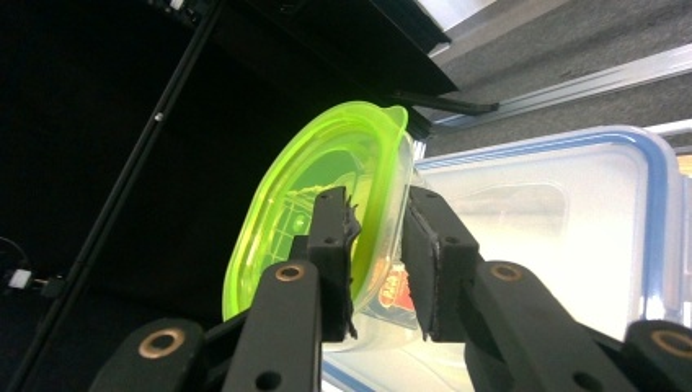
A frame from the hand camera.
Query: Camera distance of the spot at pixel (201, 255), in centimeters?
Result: 116.9 cm
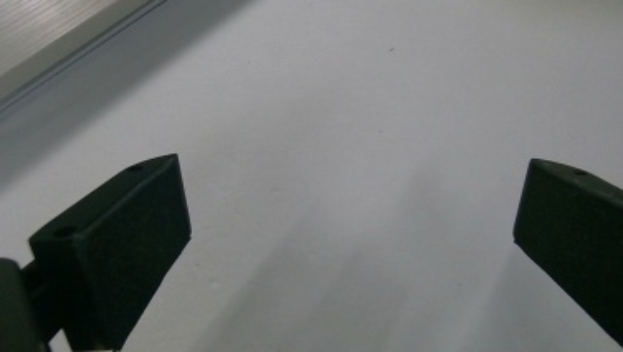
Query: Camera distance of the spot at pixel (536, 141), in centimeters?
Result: 15.3 cm
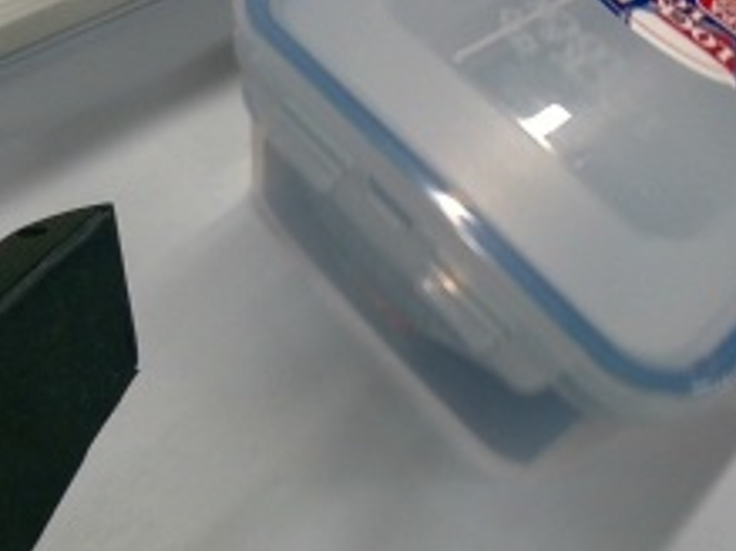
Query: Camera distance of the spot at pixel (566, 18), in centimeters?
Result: 15.4 cm
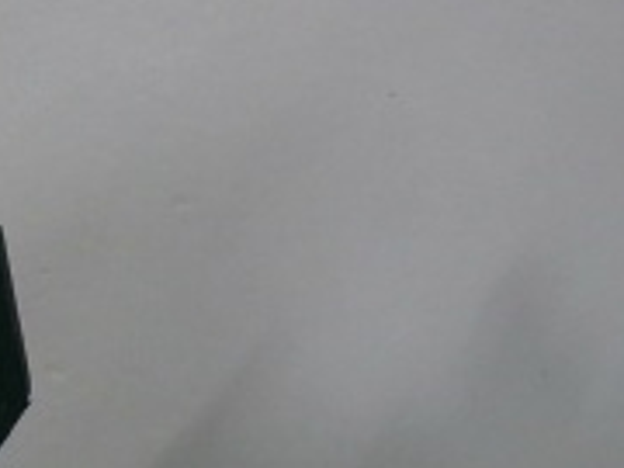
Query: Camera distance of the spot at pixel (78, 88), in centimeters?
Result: 17.6 cm
